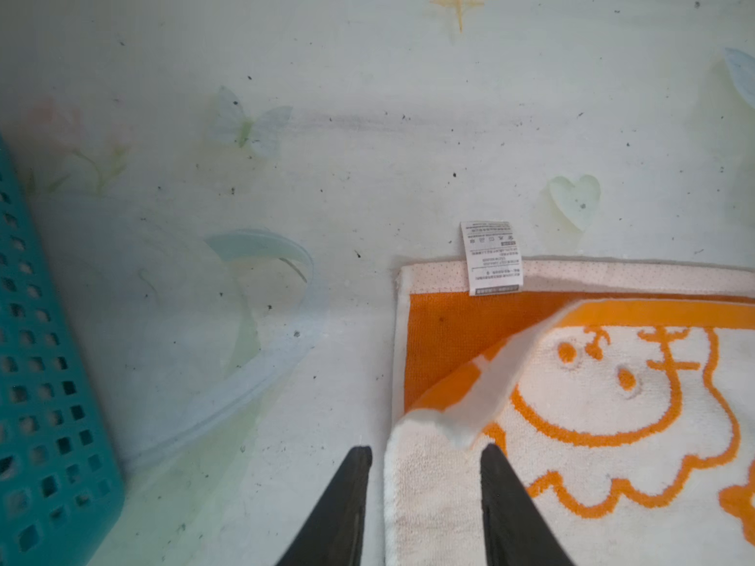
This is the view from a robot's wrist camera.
The orange-and-cream towel at (620,373) or the white care label at (494,258): which is farther from the fingertips of the gripper? the orange-and-cream towel
If the robot picked up the white care label at (494,258) and carried it to the blue basket at (47,486), would that object end up farther from the camera or closer to it than where it started? closer
Which way, left or right, should the blue basket at (47,486) be dragged across the image to reach the orange-and-cream towel at (620,373)? right
Does the white care label at (494,258) need to move down or up in the image so that it reaches the blue basket at (47,486)? down
